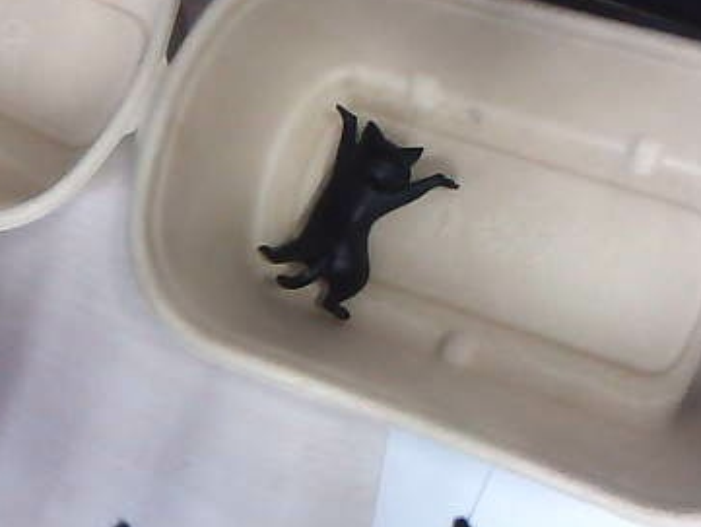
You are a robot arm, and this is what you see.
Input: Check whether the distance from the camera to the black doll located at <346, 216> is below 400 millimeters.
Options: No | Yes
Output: Yes
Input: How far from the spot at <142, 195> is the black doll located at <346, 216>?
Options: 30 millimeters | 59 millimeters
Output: 59 millimeters
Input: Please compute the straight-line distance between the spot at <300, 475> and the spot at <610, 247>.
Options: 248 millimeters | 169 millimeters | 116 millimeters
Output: 116 millimeters
